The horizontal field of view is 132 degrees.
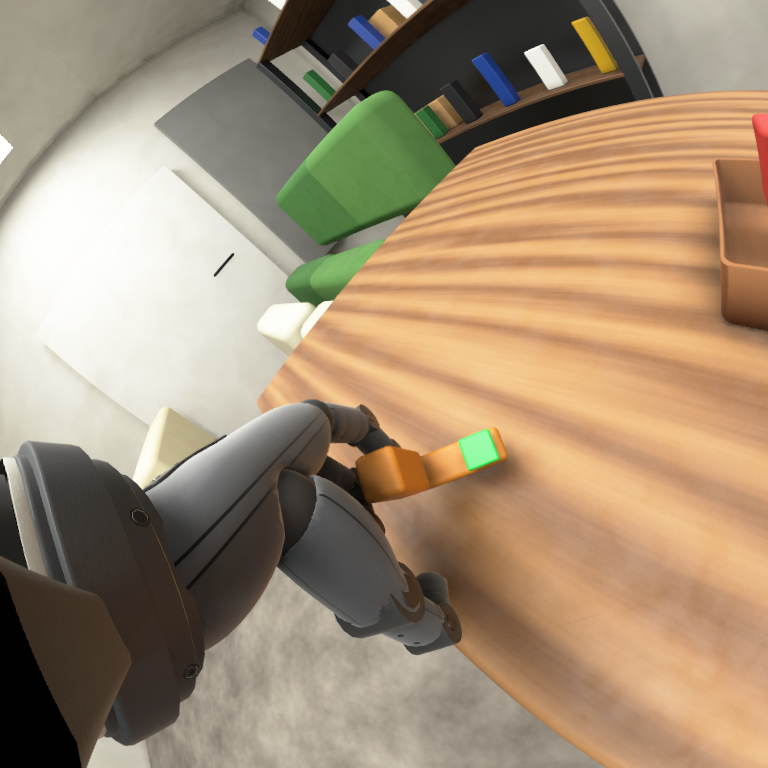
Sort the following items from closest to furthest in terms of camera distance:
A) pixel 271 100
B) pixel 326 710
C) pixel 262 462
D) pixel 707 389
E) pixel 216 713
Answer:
pixel 262 462
pixel 707 389
pixel 326 710
pixel 216 713
pixel 271 100

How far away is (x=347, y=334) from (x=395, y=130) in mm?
815

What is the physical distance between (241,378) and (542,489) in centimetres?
275.3

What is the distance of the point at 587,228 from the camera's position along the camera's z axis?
0.815 ft

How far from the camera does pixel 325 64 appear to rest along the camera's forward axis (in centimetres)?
160.4

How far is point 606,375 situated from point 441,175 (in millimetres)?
1040

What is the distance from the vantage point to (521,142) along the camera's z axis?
0.504 m

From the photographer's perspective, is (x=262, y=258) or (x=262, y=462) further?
(x=262, y=258)

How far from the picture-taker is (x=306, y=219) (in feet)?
5.268

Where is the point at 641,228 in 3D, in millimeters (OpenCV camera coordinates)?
(217, -131, 201)

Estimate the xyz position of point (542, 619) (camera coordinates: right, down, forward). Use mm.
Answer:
(74, 110, 116)

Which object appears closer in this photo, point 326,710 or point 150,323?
point 326,710

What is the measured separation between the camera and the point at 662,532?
0.102 metres

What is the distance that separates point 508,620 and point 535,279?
10.06 inches

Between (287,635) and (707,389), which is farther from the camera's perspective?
(287,635)

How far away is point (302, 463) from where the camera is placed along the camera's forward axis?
0.314 feet

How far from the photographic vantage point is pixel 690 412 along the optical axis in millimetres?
119

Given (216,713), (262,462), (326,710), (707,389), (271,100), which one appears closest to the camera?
(262,462)

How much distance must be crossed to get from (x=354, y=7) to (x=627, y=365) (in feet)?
8.195

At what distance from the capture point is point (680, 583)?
8.3 centimetres

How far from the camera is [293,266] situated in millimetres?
2718

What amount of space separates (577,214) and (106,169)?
3211 millimetres

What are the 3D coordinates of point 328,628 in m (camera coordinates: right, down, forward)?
(-0.215, 0.946, 1.042)
